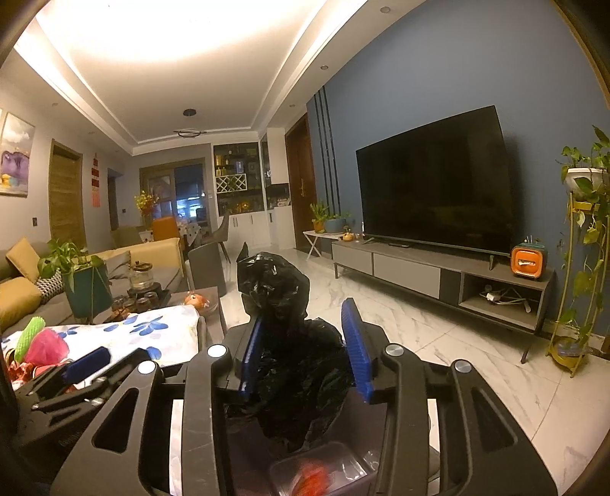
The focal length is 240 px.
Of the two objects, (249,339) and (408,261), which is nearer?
(249,339)

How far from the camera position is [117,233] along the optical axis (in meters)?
2.33

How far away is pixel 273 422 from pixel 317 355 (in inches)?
1.85

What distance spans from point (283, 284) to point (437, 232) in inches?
63.91

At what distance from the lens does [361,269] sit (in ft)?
6.45

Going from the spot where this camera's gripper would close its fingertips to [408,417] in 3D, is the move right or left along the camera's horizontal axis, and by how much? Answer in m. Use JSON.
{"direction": "right", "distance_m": 0.027}

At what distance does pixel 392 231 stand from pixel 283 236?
299.0 centimetres

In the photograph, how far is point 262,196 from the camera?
5.00 metres

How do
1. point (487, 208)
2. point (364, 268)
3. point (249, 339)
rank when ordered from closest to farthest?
point (249, 339), point (487, 208), point (364, 268)

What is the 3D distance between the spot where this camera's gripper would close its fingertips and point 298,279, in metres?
0.03

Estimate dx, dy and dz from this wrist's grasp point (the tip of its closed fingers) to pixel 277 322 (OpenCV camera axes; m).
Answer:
(-0.014, -0.003, -0.022)

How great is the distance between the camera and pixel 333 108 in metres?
2.58

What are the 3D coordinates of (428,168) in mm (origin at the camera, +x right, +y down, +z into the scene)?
(843, -563, 1391)

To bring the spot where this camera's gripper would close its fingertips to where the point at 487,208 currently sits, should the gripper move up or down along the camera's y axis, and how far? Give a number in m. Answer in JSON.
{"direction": "up", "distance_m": 0.274}

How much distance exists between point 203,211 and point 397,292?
167.69 inches

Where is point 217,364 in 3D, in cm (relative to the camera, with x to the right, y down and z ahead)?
(-3.1, 4.0, 7.1)

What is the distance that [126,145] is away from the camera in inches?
128.21

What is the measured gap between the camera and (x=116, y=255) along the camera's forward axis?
5.607 ft

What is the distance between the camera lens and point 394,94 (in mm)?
1624

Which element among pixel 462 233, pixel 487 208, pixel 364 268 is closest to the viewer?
pixel 487 208

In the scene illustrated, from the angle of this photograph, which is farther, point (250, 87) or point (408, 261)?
point (250, 87)

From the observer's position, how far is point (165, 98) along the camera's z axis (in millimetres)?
2438

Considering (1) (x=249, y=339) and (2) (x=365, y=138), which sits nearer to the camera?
(1) (x=249, y=339)

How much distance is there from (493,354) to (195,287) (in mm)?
2268

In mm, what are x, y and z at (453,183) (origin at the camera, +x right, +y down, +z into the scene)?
(930, -421, 1233)

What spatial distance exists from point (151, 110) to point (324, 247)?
3.51 m

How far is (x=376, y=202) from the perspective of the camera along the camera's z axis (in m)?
2.00
